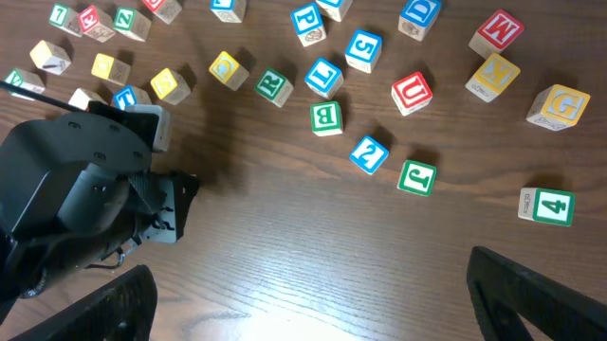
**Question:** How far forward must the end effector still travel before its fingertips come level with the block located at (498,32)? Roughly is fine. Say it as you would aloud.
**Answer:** Ten inches

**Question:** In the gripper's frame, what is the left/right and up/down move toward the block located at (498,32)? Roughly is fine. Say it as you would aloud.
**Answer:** Seven inches right and three inches up

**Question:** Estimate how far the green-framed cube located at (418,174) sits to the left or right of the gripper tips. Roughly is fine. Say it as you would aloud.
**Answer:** Five inches right

